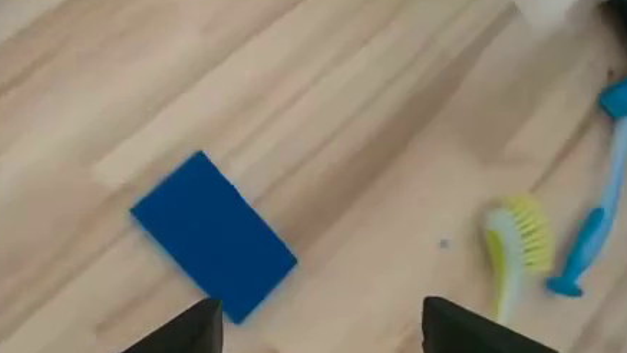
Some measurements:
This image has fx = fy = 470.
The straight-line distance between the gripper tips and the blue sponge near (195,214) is eight inches.
